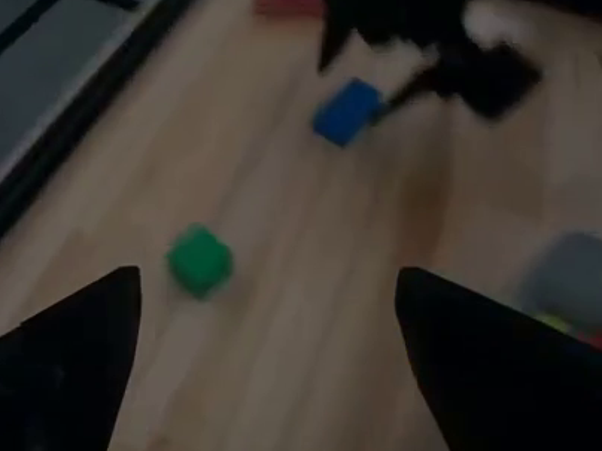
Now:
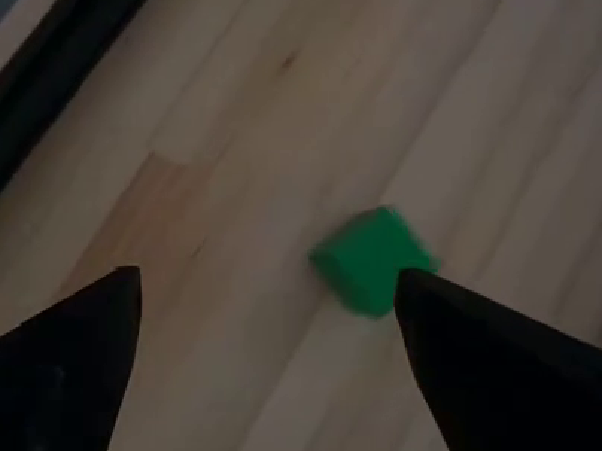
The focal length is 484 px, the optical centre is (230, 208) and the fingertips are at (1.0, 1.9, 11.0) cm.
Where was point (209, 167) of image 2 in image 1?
[106, 230]
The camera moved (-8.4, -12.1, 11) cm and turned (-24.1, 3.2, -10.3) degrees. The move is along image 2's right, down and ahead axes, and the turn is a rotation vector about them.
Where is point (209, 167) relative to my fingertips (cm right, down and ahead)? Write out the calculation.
Same point in image 1: (106, 230)
Lens distortion: small
Corrected for the turn = (106, 230) rotated by (24.1, -3.2, 10.3) degrees = (82, -12)
Shift in y = -12 − 167 = -179 px
Pixels from centre = -12 − 208 = -220 px
Depth = (focal length × move down − pixels from centre × move ahead) / shift = (484 × (-12.1) − (-220) × 11) / (-179) = (-5856.4 − (-2420)) / (-179) = -3436.4 / (-179) = 19.2 cm
Right of the camera = (x − centre x) × depth / focal length = (209 − 230) × 19.2 / 484 = -0.8 cm
Down from the camera = (y − centre y) × depth / focal length = (167 − 208) × 19.2 / 484 = -1.6 cm
Offset = (right, down, depth) − fingertips = (-0.8, -1.6, 19.2) − (1.0, 1.9, 11.0) = (-1.8, -3.5, 8.2) cm
Would the fingertips close on that exact spot? no
